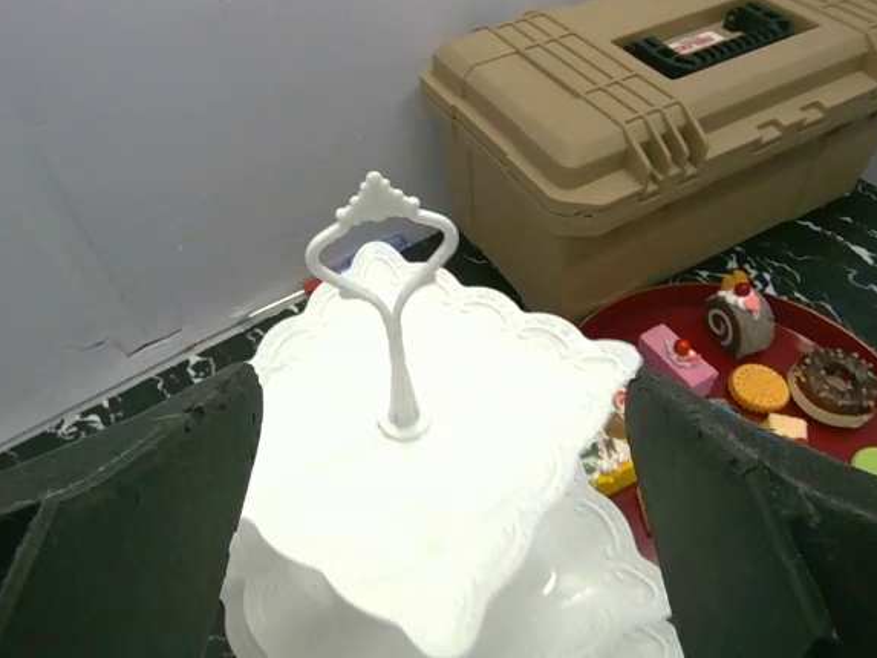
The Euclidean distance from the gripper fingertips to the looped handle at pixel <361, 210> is 6.9cm.
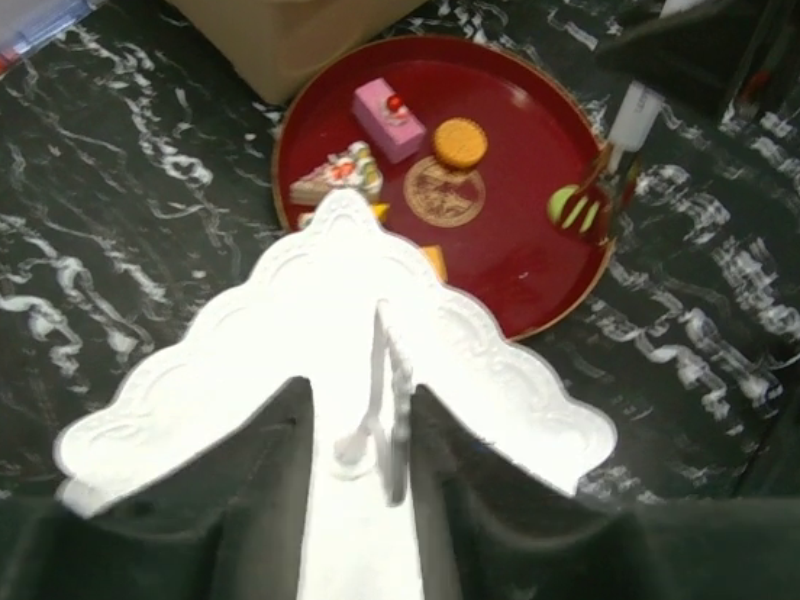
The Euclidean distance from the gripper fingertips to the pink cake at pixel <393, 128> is 42.5cm.
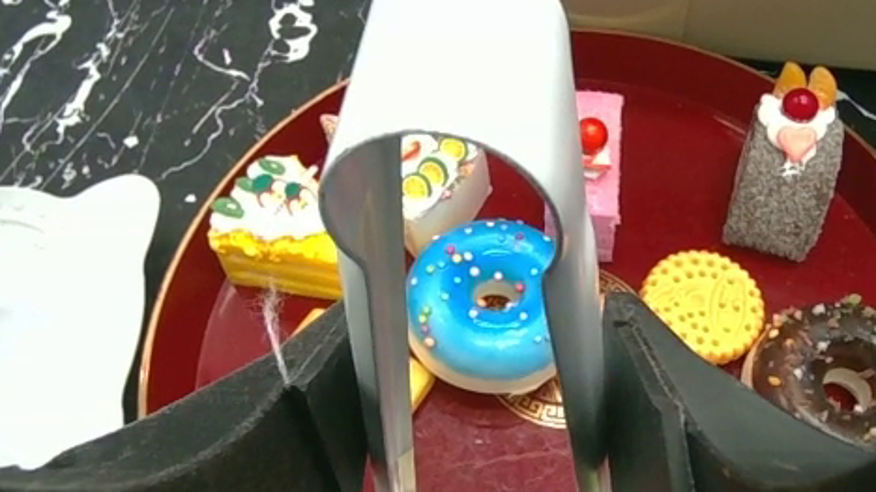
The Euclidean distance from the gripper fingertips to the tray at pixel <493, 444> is 15.4cm.
